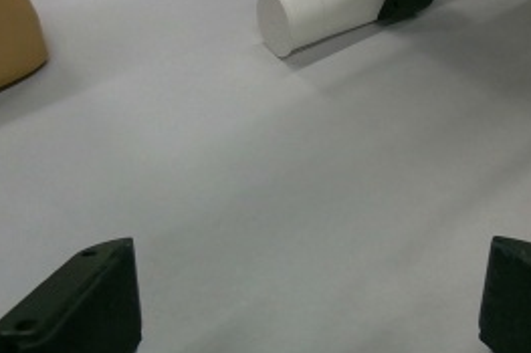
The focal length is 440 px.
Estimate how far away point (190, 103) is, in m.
0.182
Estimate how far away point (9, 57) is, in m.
0.174
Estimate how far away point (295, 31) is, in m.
0.190
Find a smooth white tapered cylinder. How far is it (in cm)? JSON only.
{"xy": [303, 13], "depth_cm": 18.7}
